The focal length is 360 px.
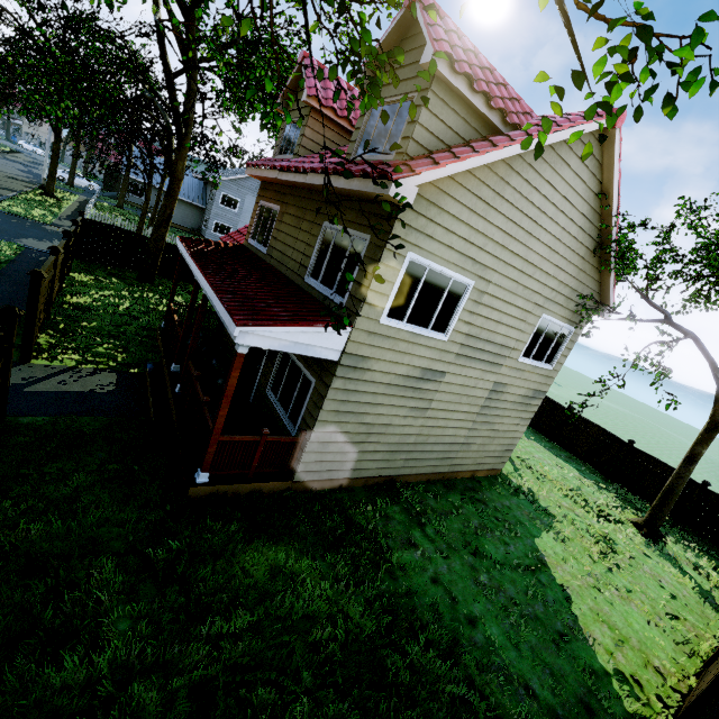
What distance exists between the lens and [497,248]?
7.56 metres

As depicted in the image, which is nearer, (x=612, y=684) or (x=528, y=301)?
(x=612, y=684)

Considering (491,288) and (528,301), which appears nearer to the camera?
(491,288)

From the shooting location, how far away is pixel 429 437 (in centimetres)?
931

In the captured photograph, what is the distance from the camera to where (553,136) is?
663 centimetres

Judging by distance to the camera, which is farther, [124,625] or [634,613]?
[634,613]

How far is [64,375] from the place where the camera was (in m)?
8.53

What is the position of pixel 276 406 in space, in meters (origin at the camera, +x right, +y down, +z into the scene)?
(-1.97, 1.11, 8.58)

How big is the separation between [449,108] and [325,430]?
6297mm

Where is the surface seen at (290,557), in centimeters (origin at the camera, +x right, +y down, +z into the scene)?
(-113, 323, 586)

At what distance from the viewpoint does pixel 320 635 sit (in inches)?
198

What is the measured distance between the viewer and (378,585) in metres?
6.27

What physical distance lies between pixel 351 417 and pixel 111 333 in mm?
8634

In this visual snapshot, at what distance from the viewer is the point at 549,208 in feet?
25.7

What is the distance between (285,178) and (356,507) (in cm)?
808

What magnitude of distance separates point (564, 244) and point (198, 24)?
22185mm

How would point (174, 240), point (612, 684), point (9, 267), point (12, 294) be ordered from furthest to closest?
1. point (174, 240)
2. point (9, 267)
3. point (12, 294)
4. point (612, 684)

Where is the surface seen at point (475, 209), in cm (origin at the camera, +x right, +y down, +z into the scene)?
(220, -284, 680)

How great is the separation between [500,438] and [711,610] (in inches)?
265

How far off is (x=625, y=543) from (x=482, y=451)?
213 inches

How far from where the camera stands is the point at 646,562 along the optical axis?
1066cm

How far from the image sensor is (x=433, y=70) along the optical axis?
3.84 m

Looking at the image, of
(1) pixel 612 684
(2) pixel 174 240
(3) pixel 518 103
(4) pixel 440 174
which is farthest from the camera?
(2) pixel 174 240
